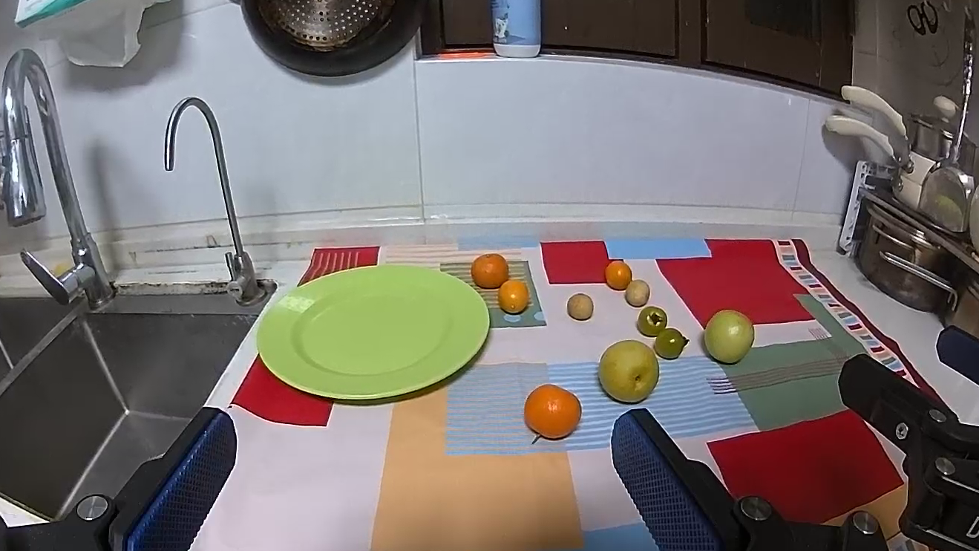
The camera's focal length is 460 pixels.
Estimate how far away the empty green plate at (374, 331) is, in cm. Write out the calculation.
Actual size ≈ 21.8 cm
Edges: (256, 346), (490, 320)
Size in pixels = √((490 − 256)² + (346 − 320)²) = 235 px
Depth = focal length × actual size ÷ size in pixels = 460 × 21.8 ÷ 235 = 42.7 cm
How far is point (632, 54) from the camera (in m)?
0.530
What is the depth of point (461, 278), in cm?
52.6
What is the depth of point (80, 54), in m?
0.438
